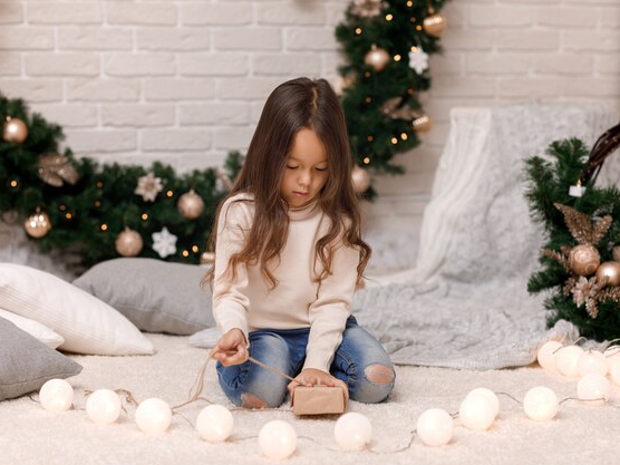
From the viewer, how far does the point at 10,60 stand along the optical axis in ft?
10.6

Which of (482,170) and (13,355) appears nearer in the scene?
(13,355)

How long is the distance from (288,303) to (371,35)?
1.54 metres

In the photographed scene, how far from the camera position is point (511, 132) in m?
3.13

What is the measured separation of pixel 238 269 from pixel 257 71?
161 cm

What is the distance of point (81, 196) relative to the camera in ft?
10.2

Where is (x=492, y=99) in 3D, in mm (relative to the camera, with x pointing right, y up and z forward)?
(675, 491, 3721)

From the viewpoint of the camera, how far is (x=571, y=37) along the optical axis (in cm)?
376

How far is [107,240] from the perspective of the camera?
10.2 ft

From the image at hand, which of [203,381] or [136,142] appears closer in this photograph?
[203,381]

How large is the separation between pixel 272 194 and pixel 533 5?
2.14m

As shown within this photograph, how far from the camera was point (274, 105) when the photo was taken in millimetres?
1925

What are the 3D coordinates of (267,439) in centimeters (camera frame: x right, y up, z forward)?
(-7, -33, 162)

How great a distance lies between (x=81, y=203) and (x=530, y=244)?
1373 mm

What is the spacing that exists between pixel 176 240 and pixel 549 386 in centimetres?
148

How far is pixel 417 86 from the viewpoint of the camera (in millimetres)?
3403

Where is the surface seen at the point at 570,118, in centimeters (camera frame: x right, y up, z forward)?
(80, 35, 309)

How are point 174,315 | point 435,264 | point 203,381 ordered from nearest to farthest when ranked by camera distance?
point 203,381, point 174,315, point 435,264

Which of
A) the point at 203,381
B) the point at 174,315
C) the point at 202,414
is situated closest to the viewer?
the point at 202,414

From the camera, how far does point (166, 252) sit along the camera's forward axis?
3.18 metres

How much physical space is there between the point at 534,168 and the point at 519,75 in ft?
4.42

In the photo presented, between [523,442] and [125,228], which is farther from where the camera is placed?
[125,228]

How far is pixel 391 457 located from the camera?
165 centimetres
